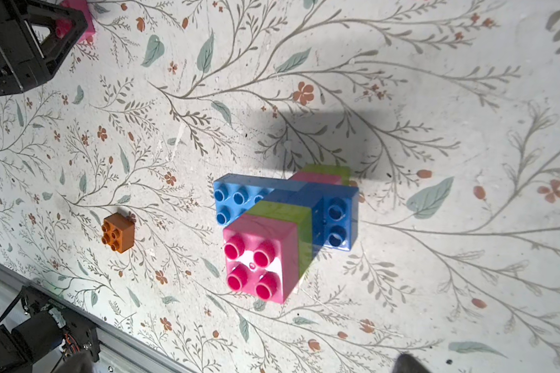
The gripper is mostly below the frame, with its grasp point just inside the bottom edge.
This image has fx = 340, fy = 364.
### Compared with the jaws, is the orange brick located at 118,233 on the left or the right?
left

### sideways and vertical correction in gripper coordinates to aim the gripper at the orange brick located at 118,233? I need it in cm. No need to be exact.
left by 15 centimetres, then down by 13 centimetres

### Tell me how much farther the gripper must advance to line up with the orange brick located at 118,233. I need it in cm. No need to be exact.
25 centimetres

